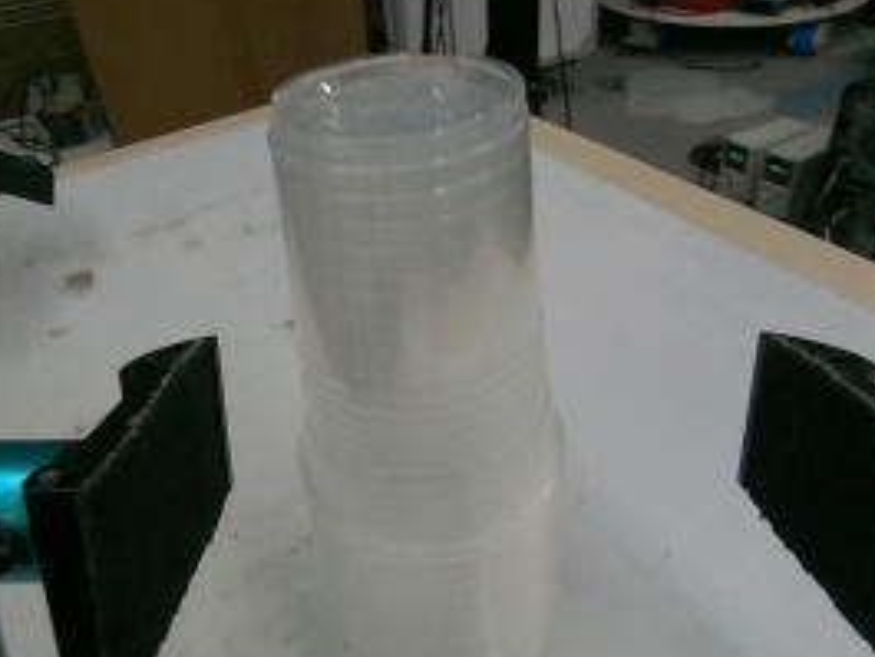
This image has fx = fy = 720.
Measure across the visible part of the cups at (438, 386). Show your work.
Real size ≈ 5.5 cm
Edge pixels: (302, 399), (545, 376)
Size in pixels = √((545 - 302)² + (399 - 376)²) = 244 px
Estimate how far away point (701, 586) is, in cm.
24.8
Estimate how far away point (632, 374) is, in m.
0.337
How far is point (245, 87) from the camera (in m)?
2.020
